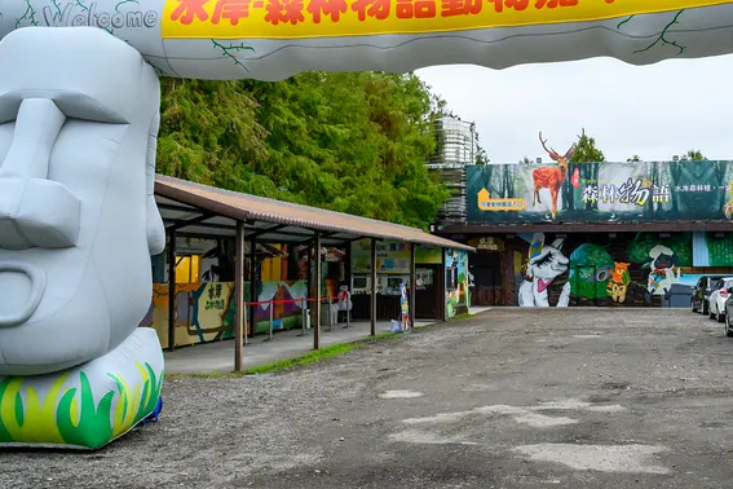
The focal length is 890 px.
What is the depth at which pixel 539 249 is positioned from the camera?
3186cm

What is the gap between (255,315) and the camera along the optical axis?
759 inches

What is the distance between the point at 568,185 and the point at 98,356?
25.3 m

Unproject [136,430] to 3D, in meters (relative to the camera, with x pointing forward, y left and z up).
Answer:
(8.28, 2.01, -1.62)

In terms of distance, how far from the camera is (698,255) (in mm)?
30201

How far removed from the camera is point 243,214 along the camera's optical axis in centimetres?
1261

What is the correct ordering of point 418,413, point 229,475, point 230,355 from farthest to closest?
point 230,355 → point 418,413 → point 229,475

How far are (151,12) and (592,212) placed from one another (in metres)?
24.8

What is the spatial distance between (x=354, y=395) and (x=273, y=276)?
11.1 meters

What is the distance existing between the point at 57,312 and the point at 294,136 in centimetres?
1786

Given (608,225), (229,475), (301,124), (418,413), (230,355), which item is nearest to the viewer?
(229,475)

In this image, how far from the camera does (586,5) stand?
6487 mm

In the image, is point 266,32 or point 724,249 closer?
point 266,32

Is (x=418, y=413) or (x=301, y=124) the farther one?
(x=301, y=124)

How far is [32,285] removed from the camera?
698 centimetres

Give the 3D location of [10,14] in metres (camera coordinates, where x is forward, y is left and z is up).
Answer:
(7.97, 3.06, 2.00)

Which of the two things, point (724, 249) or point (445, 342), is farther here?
point (724, 249)

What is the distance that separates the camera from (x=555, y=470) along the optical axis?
6.43 metres

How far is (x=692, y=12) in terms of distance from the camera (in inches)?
245

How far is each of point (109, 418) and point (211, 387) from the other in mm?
4156

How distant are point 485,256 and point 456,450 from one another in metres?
26.1

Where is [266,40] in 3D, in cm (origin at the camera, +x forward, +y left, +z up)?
(735, 81, 168)

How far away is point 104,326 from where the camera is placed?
7.15m
